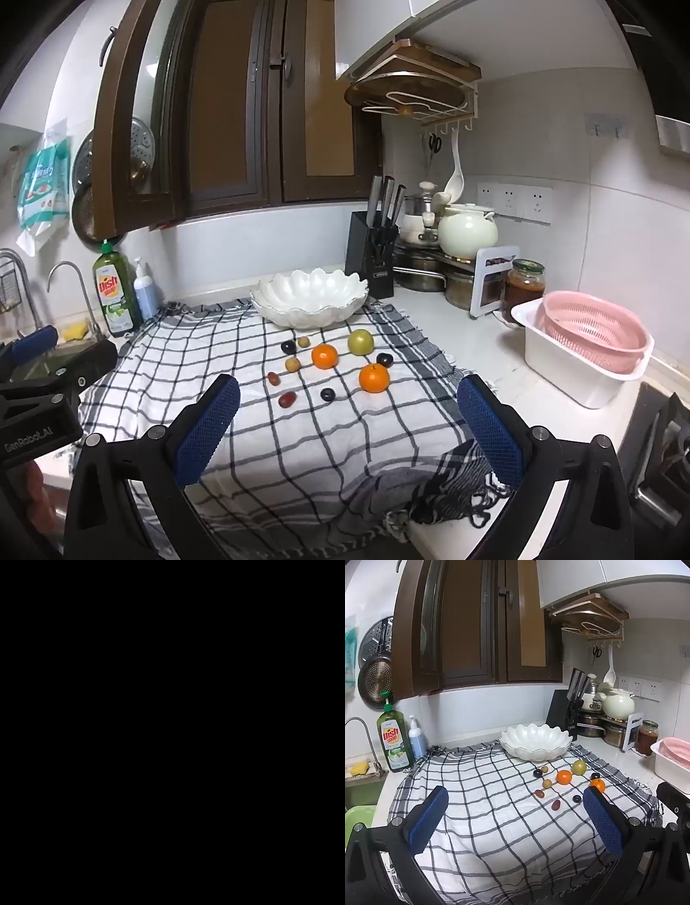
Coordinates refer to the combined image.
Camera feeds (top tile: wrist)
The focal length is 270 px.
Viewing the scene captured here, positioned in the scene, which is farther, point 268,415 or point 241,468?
point 268,415

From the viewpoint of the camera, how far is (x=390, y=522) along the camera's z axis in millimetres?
190

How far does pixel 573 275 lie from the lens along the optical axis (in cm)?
46.2

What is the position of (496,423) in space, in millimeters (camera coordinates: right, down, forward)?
(50, 43, 73)

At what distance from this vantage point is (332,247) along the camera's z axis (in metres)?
0.82

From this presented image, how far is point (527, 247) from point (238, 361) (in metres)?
0.73

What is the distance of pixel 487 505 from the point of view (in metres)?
0.19

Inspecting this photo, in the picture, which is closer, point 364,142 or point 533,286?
point 533,286

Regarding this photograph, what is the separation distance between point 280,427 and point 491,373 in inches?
13.80

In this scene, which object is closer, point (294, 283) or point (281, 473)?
point (281, 473)

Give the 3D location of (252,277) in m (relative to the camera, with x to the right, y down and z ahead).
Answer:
(-0.286, -0.057, 0.752)

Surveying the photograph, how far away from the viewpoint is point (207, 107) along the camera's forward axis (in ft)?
2.06

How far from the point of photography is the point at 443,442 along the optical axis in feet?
0.91

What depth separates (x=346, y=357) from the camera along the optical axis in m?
0.47

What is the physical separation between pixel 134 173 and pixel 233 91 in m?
0.45

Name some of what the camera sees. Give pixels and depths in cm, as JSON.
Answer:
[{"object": "cloth", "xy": [242, 357], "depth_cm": 47.0}]

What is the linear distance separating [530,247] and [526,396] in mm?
422

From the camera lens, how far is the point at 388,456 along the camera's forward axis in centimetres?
26.6
